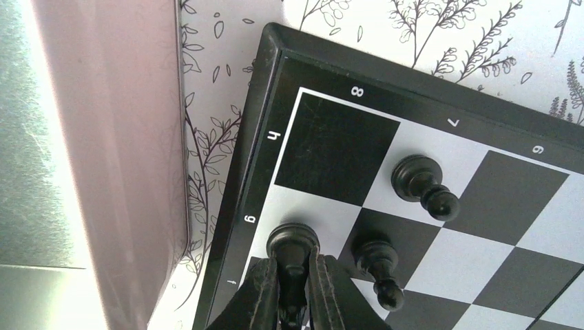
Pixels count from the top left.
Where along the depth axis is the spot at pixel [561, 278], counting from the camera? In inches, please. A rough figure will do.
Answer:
5
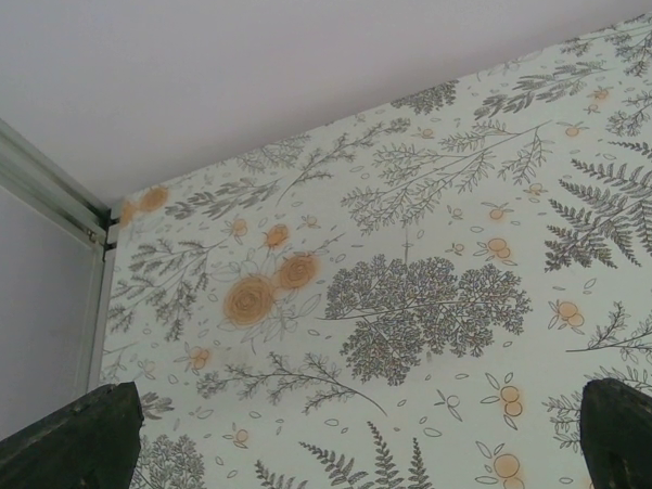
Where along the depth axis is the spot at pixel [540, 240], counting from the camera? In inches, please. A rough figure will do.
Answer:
12
